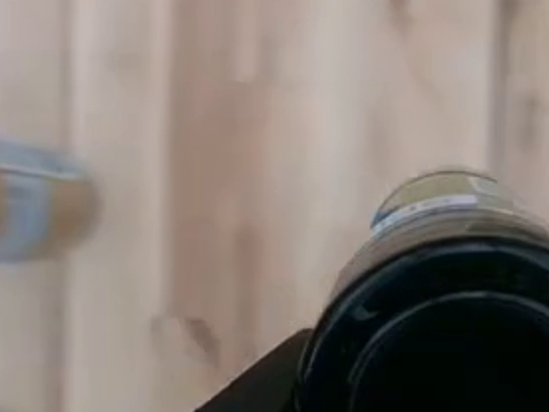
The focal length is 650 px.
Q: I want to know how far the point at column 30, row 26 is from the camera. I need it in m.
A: Approximately 0.379 m.
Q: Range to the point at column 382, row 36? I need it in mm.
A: Approximately 342 mm.
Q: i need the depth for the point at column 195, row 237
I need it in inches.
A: Approximately 14.1 in.
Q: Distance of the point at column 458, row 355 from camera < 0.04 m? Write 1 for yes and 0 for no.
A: 0
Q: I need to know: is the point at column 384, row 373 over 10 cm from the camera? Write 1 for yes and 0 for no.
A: 0
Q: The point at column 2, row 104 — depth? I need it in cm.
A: Approximately 38.0 cm.
